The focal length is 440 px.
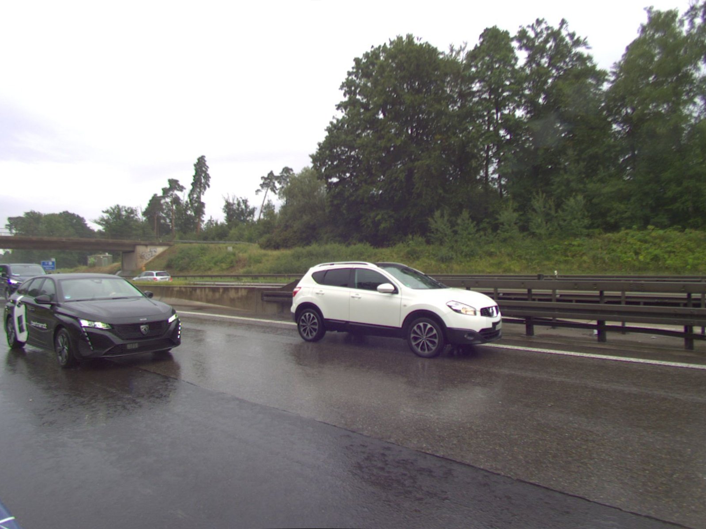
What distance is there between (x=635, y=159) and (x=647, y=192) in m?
3.89

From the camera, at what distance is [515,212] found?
149 feet

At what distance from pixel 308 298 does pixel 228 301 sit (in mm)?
7541

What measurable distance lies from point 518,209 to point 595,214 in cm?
663

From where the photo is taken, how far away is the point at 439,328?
768 cm

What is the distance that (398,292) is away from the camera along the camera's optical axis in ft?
26.2

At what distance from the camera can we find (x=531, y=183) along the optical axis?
45574mm

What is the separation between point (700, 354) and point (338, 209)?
5125 cm

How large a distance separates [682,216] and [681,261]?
12.7m

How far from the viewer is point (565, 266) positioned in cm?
3341

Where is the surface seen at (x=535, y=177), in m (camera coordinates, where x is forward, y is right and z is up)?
(48.65, 19.36, 9.02)

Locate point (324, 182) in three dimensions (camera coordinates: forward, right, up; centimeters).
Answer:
(5788, -377, 1053)

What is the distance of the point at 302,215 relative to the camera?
222 feet

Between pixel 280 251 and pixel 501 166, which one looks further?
pixel 280 251

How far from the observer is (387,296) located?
7.91m

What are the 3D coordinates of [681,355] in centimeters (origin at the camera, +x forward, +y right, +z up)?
(799, 559, -152)

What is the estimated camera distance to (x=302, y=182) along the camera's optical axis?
68.0m

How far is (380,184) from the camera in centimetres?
4942

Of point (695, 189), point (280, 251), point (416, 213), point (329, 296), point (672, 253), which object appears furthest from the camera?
point (280, 251)

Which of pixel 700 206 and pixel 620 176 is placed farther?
pixel 620 176

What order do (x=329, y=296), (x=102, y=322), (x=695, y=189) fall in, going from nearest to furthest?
1. (x=102, y=322)
2. (x=329, y=296)
3. (x=695, y=189)

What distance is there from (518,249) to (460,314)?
101 ft

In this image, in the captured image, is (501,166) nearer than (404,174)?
Yes
